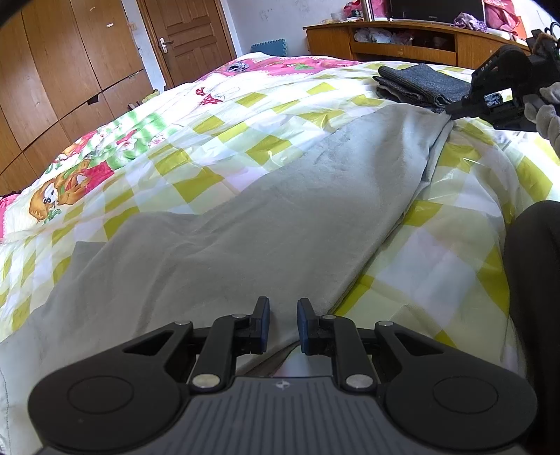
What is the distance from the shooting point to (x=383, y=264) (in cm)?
16.8

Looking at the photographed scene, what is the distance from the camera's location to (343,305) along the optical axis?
0.156 meters

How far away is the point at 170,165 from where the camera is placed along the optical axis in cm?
38.7

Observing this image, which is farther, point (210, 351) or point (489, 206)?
point (489, 206)

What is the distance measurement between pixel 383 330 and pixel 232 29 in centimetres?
341.5

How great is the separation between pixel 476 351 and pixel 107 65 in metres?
2.474

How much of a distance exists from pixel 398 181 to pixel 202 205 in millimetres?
208

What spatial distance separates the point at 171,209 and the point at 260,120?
0.236m

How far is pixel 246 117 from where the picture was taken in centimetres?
45.9

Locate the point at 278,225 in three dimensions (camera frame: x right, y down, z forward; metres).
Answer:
(-0.003, -0.014, 0.208)

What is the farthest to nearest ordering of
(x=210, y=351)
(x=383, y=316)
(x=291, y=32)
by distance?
(x=291, y=32) → (x=383, y=316) → (x=210, y=351)

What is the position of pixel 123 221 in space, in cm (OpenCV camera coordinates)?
(-20.2, -2.9, 28.5)

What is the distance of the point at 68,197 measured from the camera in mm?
474

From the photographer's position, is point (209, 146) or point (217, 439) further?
point (209, 146)

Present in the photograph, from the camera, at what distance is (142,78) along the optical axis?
64.58 inches

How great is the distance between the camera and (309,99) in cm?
44.1

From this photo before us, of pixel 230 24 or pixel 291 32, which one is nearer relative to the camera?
pixel 291 32

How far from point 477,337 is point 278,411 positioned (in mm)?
140

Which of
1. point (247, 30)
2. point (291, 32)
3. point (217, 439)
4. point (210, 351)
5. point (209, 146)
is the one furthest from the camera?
point (247, 30)

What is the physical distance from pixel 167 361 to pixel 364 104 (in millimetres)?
474

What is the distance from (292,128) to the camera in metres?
0.368

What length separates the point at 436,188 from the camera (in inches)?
8.19

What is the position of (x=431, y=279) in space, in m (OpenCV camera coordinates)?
(0.096, 0.023, 0.148)
